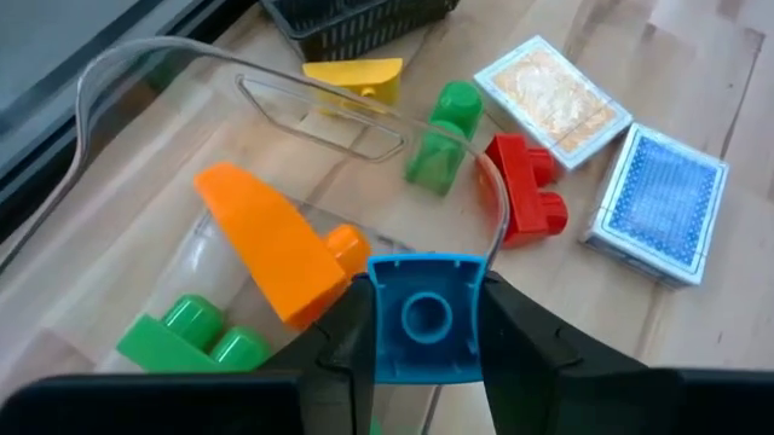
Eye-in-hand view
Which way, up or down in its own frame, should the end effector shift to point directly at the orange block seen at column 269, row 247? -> down
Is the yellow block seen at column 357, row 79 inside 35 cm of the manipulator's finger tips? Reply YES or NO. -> YES
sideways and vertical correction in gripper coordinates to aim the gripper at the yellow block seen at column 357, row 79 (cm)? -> left: 3.1; up: 5.6
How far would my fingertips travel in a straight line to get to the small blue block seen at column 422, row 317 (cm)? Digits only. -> 1.2
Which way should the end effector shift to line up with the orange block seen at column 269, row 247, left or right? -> left
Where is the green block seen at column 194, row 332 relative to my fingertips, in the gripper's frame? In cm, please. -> left: 10.7; down: 6.2; forward: 6.5
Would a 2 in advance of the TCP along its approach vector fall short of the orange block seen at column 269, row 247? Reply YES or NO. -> YES
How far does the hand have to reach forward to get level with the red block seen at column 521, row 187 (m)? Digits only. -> 0.119
